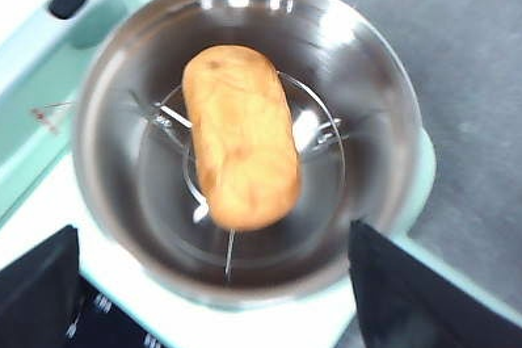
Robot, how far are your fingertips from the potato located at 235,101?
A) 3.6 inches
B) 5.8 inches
B) 5.8 inches
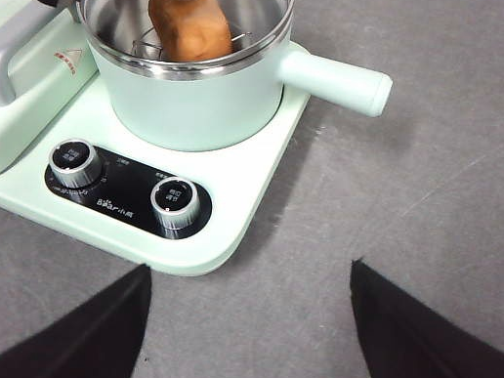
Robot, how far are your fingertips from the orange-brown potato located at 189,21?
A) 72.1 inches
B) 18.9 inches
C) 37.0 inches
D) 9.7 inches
D) 9.7 inches
